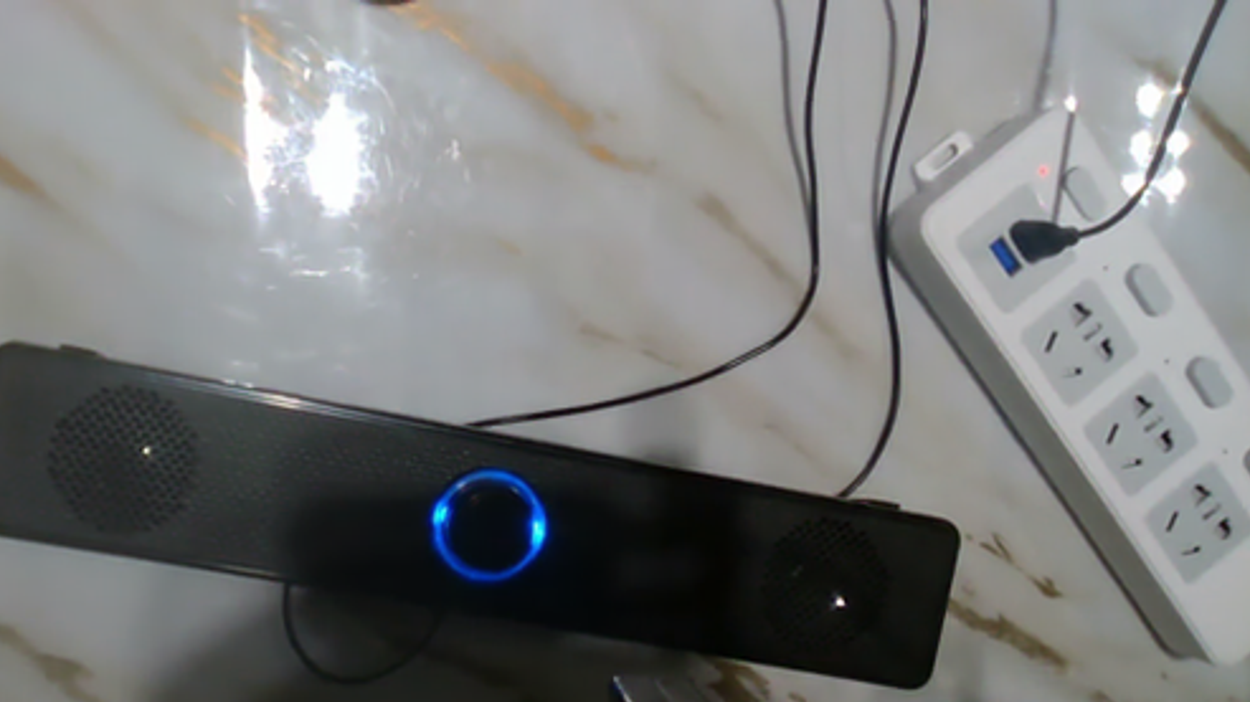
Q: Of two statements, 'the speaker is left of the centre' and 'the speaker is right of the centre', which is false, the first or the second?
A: The second
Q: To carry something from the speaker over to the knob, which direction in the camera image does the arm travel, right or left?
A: Right
